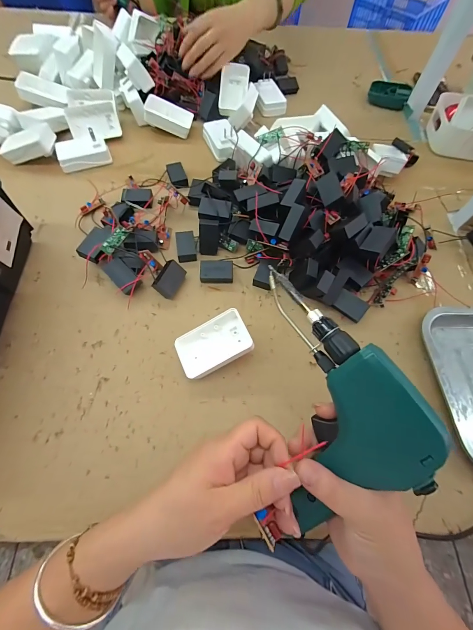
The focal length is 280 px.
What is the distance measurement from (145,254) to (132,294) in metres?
0.060

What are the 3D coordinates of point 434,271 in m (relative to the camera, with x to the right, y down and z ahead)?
(0.313, -0.069, 0.442)

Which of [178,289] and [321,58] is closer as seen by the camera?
[178,289]

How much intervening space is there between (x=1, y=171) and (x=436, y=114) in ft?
2.856

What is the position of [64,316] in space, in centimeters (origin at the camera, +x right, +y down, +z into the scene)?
(-23.6, 0.1, 38.1)

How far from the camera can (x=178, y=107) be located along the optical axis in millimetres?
566

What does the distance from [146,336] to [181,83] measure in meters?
0.577

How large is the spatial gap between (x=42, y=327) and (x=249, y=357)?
0.279 m

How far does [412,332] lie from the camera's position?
392 mm

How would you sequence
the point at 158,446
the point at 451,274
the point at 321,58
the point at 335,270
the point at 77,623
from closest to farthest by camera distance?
1. the point at 77,623
2. the point at 158,446
3. the point at 335,270
4. the point at 451,274
5. the point at 321,58

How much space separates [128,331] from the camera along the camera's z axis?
1.239 ft

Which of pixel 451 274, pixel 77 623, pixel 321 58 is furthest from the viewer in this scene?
pixel 321 58

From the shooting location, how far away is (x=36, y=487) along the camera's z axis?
293mm

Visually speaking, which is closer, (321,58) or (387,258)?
(387,258)

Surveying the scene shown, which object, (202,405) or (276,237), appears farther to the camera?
(276,237)

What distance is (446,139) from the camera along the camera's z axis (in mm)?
555

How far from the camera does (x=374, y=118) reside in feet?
2.217

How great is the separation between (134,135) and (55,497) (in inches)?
24.59

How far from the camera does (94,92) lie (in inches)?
21.98

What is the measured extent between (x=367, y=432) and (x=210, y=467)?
0.115 m

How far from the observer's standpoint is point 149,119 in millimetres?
550

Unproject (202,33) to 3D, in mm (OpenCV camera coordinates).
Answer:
(-61, -516, 509)

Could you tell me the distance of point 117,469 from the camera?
0.997 ft
